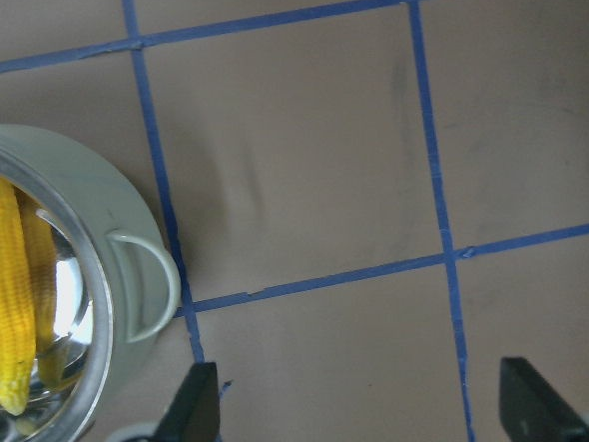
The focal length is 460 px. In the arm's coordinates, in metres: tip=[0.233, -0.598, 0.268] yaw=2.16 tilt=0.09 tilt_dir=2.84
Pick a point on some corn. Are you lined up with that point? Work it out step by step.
Corn: pixel (16, 297)
Spot straight below the gripper: (316, 254)
Gap right in the picture ≈ -0.225 m
Gap up in the picture ≈ -0.012 m
Picture right, in the arm's axes = (cos(yaw), sin(yaw)) = (cos(2.16), sin(2.16)) = (-0.556, 0.831)
Picture up, in the arm's axes = (-sin(yaw), cos(yaw)) = (-0.831, -0.556)
Move = gap right × picture right + gap up × picture up = -0.225 × (-0.556, 0.831) + (-0.012) × (-0.831, -0.556) = (0.135, -0.180) m
New position = tip + move = (0.233, -0.598) + (0.135, -0.180) = (0.368, -0.778) m
Length of the move = √(0.135² + (-0.180)²) = 0.225 m
Lined up (within 0.02 m)? 0.225 ≥ 0.02, so no
